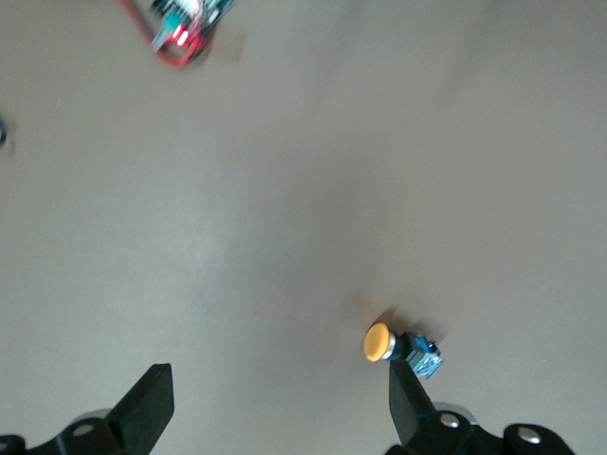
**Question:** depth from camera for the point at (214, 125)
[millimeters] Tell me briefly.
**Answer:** Around 296 millimetres.

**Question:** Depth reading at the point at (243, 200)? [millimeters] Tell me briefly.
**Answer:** 326 millimetres.

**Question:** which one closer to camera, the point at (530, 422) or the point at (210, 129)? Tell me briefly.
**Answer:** The point at (210, 129), by the look of it.

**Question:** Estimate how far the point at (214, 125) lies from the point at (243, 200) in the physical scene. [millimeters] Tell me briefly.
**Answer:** About 68 millimetres.

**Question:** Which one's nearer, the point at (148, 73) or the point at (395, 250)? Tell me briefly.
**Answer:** Pretty sure it's the point at (148, 73).

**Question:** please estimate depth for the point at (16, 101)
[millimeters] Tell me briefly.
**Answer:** Looks like 285 millimetres.

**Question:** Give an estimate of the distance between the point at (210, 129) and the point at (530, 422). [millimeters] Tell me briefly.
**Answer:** 521 millimetres

